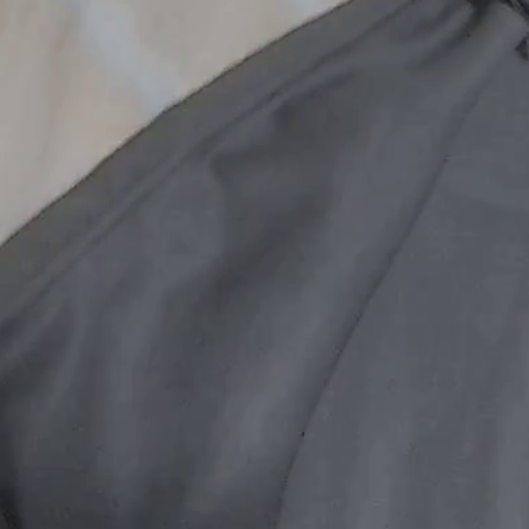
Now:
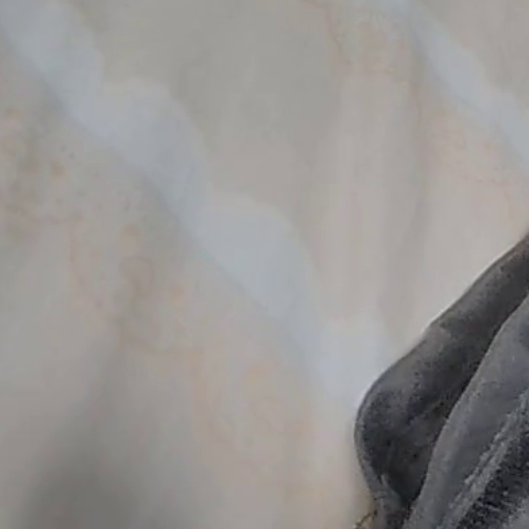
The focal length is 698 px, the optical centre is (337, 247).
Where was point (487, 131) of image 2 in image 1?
[122, 83]
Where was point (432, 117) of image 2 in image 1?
[72, 72]
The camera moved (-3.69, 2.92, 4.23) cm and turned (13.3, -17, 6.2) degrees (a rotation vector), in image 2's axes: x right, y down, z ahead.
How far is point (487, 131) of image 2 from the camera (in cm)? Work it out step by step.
In image 1: (122, 83)
Lens distortion: too large to triangulate
Depth by eye: about 15.1 cm
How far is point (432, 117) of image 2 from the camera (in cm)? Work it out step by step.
In image 1: (72, 72)
Lens distortion: too large to triangulate
Depth by eye: about 14.5 cm
